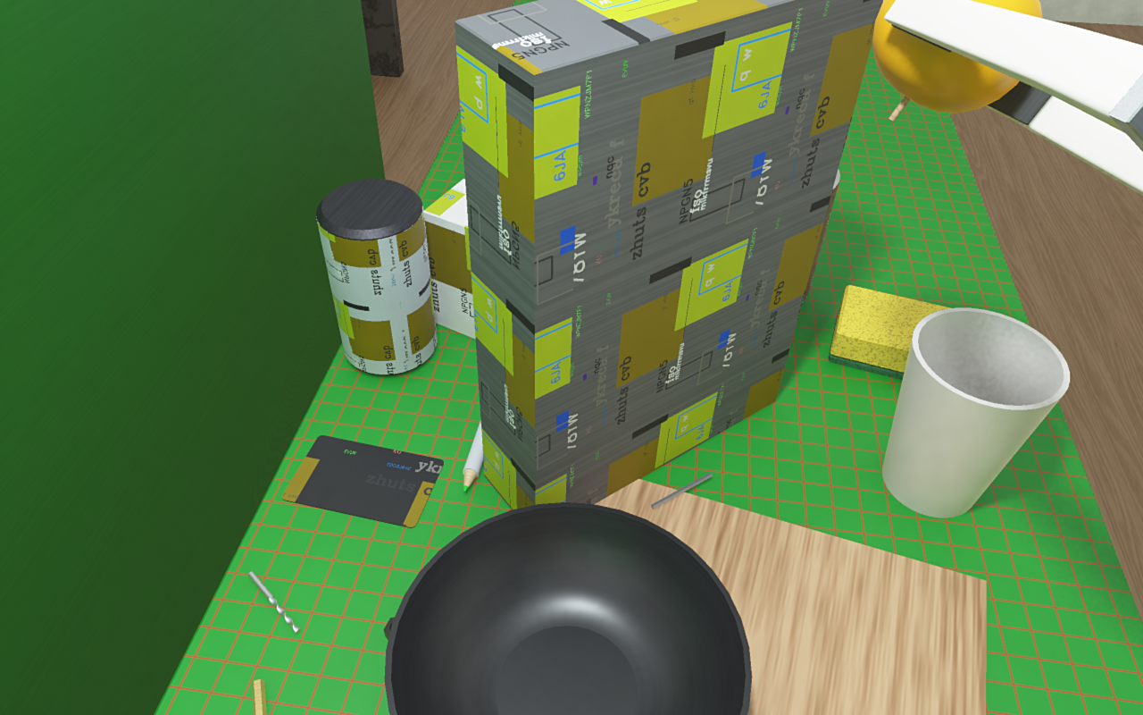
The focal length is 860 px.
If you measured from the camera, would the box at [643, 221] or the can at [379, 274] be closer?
the box
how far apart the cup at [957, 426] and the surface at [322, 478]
14.6 inches
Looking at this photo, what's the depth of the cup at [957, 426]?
18.3 inches
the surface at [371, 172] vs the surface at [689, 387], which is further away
the surface at [371, 172]
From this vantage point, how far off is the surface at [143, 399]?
32.2 inches
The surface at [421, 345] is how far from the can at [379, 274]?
2.9 inches
